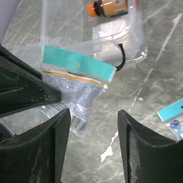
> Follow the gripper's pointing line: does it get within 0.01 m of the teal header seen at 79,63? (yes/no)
no
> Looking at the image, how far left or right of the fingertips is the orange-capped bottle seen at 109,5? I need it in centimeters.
2.1 cm right
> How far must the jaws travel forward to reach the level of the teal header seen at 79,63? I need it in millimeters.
approx. 50 mm
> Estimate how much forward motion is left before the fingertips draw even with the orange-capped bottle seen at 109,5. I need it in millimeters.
approx. 256 mm
